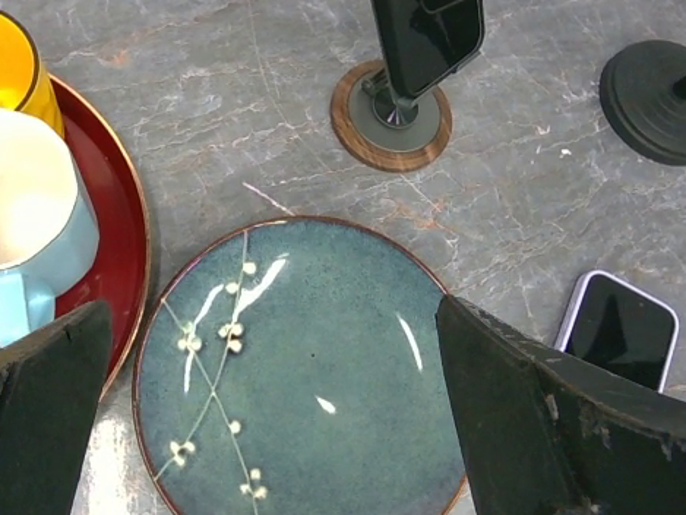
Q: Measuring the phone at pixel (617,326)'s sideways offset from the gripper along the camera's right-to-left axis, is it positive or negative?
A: Negative
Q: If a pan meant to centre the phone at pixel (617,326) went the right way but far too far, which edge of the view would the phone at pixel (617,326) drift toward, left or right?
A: Left
